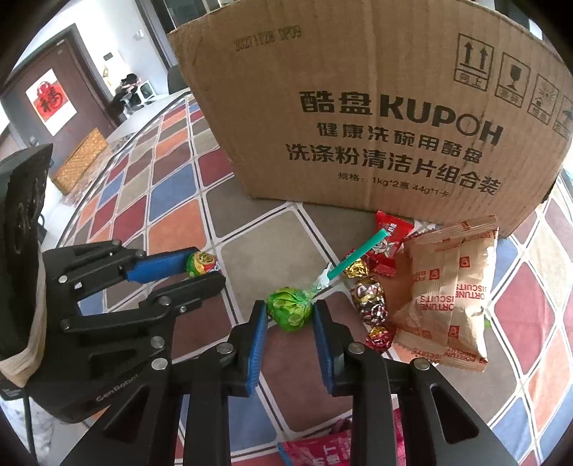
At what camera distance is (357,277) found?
0.132 meters

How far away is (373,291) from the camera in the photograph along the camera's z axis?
0.108 meters

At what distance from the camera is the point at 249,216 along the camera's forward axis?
17.9 centimetres

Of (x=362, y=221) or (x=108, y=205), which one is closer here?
(x=362, y=221)

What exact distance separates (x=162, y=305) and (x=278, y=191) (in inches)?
4.54

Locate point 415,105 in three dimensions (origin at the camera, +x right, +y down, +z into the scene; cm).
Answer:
(5.5, -6.2, 7.1)

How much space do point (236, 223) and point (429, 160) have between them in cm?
14.8

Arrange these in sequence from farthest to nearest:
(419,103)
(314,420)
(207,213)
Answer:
(207,213) > (314,420) > (419,103)

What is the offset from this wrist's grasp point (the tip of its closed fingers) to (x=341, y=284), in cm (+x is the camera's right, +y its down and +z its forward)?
(3.1, -1.3, 0.5)

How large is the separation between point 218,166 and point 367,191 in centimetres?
16.9

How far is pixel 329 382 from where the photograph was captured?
0.213ft

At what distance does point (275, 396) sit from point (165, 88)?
2234 millimetres

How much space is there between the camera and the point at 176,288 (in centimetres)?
11.3

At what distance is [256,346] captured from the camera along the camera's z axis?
7.8 centimetres

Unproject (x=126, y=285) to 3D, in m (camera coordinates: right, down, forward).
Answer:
(-0.164, 0.039, 0.175)

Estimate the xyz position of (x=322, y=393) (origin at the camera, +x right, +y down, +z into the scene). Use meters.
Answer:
(0.018, 0.082, 0.104)

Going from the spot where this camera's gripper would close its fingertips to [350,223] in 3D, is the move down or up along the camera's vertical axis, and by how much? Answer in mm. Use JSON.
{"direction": "up", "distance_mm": 53}

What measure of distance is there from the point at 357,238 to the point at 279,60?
0.391ft

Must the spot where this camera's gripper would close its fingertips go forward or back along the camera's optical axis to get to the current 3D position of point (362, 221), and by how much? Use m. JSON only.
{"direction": "forward", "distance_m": 0.024}

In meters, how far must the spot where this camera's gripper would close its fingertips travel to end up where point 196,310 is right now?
0.072

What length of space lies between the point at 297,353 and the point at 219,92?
154 mm

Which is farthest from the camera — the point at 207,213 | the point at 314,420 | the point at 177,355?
the point at 207,213

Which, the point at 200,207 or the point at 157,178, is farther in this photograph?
the point at 157,178

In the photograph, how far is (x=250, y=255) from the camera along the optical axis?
0.524 ft

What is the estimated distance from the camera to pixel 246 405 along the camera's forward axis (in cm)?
10.7

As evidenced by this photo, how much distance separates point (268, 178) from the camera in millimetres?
155

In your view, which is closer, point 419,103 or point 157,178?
point 419,103
